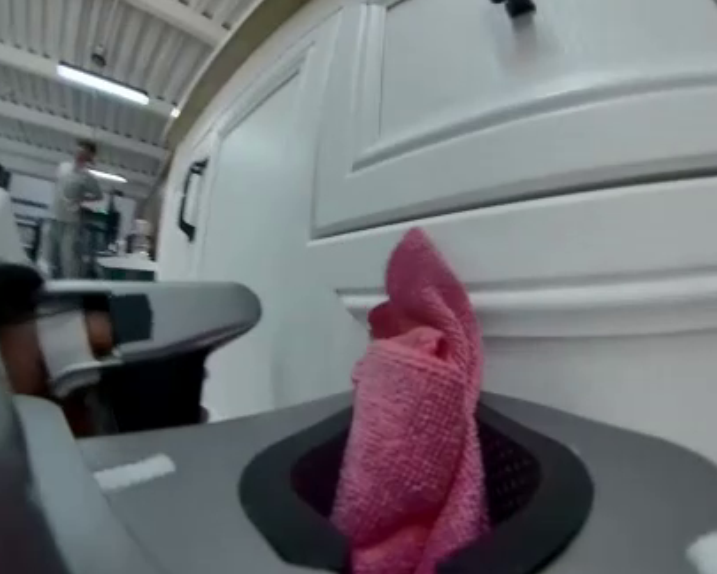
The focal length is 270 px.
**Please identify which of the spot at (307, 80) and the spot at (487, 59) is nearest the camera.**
The spot at (487, 59).

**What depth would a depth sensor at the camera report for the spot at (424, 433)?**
73 mm.

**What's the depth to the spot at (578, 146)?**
63 mm.

